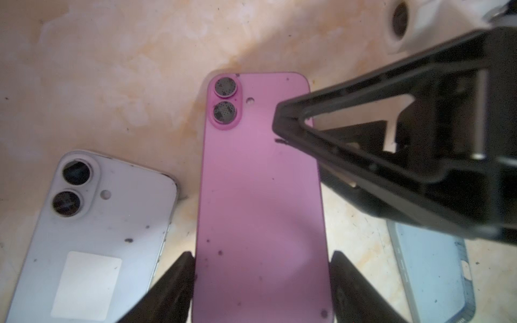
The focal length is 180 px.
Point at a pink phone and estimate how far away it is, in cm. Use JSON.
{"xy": [262, 279], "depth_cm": 9.1}
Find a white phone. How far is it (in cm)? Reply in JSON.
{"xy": [92, 259], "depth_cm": 11.6}
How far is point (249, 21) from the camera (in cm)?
13.7
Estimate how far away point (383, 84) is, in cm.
7.3
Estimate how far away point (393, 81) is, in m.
0.071
